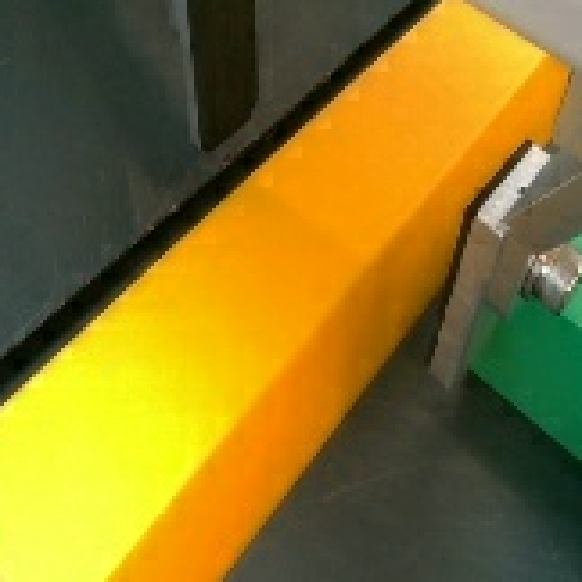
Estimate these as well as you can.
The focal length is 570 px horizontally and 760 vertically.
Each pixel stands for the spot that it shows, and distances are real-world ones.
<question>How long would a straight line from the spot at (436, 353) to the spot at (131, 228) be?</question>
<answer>Measured in 3D, the distance from the spot at (436, 353) to the spot at (131, 228) is 95 mm.</answer>
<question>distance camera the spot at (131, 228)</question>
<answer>From the lens, the spot at (131, 228) is about 172 mm away.</answer>
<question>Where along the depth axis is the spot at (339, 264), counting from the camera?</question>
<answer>Seen from the camera, the spot at (339, 264) lies at a depth of 124 mm.</answer>
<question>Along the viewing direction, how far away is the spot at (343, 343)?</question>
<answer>In camera coordinates, the spot at (343, 343) has a depth of 127 mm.</answer>
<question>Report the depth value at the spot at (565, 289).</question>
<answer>From the look of it, the spot at (565, 289) is 113 mm from the camera.</answer>
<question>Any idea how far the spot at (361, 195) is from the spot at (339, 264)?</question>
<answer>A straight line from the spot at (361, 195) to the spot at (339, 264) would be 18 mm long.</answer>
